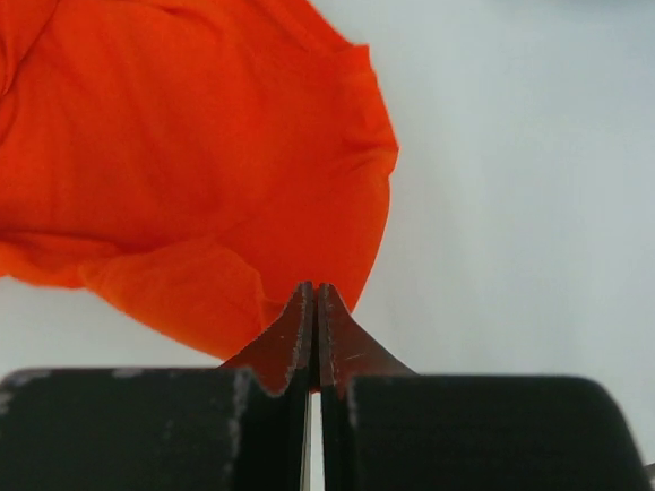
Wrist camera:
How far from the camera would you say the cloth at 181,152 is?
About 299 mm from the camera.
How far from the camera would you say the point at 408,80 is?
About 325 mm from the camera.
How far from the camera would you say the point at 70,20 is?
About 276 mm from the camera.
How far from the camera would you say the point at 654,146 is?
About 353 mm from the camera.
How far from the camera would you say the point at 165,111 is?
About 294 mm from the camera.
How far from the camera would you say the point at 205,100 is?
About 299 mm from the camera.
